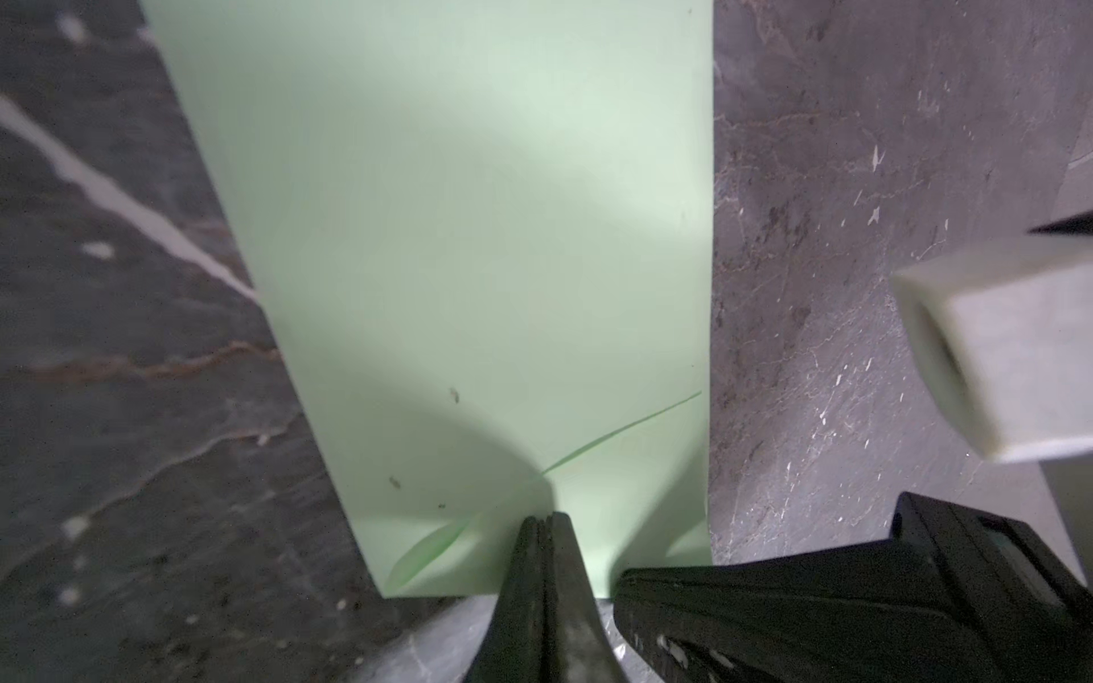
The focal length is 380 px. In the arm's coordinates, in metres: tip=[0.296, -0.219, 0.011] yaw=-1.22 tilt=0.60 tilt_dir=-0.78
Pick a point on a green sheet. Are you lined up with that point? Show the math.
Green sheet: at (457, 160)
Going straight down, the gripper lands at: (534, 535)
Gap right in the image ≈ -0.017 m
Gap up in the image ≈ 0.082 m
Image right, in the arm's axes = (cos(yaw), sin(yaw)) = (cos(-1.22), sin(-1.22)) = (0.344, -0.939)
Image up, in the arm's axes = (-sin(yaw), cos(yaw)) = (0.939, 0.344)
Move = gap right × image right + gap up × image up = -0.017 × (0.344, -0.939) + 0.082 × (0.939, 0.344) = (0.071, 0.044) m
Target = tip + move = (0.296, -0.219) + (0.071, 0.044) = (0.367, -0.175) m
Distance to move = √(0.071² + 0.044²) = 0.084 m
Lined up (within 0.02 m)? 0.084 ≥ 0.02, so no
